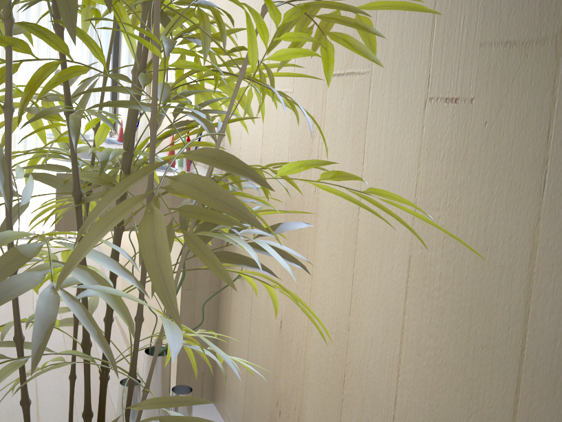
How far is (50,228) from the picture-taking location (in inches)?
166

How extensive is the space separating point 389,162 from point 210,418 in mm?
1239

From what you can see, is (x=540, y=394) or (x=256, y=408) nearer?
(x=540, y=394)

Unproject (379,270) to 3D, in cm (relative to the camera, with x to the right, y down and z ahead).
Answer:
(18, 11, 115)

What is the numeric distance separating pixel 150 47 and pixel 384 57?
652 mm

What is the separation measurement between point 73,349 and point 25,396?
4.6 inches

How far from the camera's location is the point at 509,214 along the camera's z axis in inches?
33.5

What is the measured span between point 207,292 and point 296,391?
0.63 meters

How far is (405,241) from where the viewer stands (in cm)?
107

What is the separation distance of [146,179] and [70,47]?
2.54 meters

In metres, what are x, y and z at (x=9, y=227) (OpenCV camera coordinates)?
(-0.30, 0.02, 0.67)

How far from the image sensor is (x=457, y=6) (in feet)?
3.10

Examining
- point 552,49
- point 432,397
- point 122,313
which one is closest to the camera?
point 122,313

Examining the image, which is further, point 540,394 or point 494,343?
point 494,343

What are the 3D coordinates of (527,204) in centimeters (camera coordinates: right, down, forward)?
(33, -1, 82)

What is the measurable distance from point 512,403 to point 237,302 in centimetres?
112

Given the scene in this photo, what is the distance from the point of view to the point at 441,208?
982 mm

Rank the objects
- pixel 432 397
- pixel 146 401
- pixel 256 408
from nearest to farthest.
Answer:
pixel 146 401
pixel 432 397
pixel 256 408

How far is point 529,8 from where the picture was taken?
813 mm

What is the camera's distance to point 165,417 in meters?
0.69

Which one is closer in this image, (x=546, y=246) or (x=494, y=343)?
(x=546, y=246)

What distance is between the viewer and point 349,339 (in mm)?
1253

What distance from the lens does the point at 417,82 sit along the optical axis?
104 centimetres
